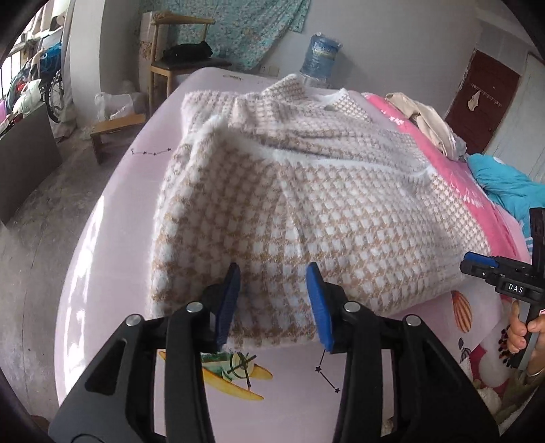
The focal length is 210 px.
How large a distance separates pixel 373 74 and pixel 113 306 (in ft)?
7.647

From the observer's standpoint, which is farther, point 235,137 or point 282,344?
point 235,137

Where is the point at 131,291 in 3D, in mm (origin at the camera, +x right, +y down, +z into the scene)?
(-98, 51, 113)

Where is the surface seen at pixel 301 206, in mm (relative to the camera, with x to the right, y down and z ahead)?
(23, -9, 173)

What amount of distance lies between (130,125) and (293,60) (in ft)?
4.627

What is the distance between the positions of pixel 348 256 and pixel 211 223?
0.336 ft

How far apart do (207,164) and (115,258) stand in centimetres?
10.3

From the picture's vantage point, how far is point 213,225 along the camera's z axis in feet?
0.452

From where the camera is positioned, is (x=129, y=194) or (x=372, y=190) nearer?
(x=129, y=194)

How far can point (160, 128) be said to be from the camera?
0.235m

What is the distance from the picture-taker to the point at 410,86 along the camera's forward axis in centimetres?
162.4

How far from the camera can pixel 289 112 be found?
283mm

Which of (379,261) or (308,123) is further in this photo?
(308,123)

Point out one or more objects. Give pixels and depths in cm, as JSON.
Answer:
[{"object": "lilac bedsheet", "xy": [102, 273], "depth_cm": 11.2}, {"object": "fuzzy checked garment", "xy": [307, 204], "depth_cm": 17.8}]

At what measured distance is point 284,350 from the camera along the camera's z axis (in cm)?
11.8

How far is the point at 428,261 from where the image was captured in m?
0.154

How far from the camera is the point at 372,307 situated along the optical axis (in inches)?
5.02

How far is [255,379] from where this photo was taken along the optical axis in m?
0.103
